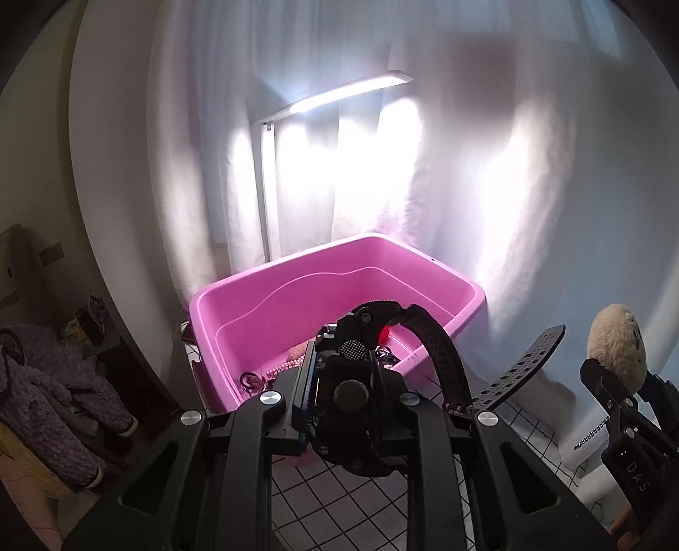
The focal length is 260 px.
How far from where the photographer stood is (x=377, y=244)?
1.549ft

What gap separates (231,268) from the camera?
58.4cm

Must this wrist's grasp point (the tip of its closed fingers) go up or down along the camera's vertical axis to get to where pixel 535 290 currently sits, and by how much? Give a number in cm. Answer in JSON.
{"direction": "up", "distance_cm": 2.6}

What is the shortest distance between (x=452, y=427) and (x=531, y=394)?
1.406ft

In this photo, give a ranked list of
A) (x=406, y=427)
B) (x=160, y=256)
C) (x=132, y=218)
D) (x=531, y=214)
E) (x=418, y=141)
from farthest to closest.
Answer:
(x=160, y=256), (x=132, y=218), (x=418, y=141), (x=531, y=214), (x=406, y=427)

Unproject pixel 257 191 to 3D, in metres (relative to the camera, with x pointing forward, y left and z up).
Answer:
(0.550, 0.188, 0.210)

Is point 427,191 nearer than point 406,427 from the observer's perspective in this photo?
No

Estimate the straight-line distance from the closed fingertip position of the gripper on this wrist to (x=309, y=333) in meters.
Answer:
0.36

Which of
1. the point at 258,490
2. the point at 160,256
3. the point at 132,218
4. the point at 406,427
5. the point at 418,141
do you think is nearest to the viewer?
the point at 258,490

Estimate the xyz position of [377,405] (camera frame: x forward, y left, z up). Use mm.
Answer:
(77, -12, -39)

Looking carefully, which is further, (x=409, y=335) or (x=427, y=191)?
(x=409, y=335)

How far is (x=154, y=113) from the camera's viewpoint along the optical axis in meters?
0.30

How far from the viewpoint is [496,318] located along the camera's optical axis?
0.979ft

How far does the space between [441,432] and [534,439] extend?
0.44 meters

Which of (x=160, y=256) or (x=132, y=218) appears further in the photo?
(x=160, y=256)

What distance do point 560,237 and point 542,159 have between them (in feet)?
0.28

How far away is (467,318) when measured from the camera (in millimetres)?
285

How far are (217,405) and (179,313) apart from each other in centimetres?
49.3

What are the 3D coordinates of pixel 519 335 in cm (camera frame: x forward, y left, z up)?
(27.8, -23.5, -6.8)

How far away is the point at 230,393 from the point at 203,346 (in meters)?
0.07

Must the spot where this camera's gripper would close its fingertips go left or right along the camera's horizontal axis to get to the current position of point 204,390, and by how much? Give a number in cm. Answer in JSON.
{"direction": "left", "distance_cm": 14.7}

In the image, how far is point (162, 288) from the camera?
54.3 cm

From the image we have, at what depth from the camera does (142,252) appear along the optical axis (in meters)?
0.47

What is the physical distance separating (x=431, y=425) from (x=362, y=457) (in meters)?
0.04

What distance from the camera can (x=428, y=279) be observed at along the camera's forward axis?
410 millimetres

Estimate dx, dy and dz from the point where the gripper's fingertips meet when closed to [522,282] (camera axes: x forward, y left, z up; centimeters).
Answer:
(12.0, -21.3, 3.6)

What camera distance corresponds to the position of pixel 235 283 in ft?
1.14
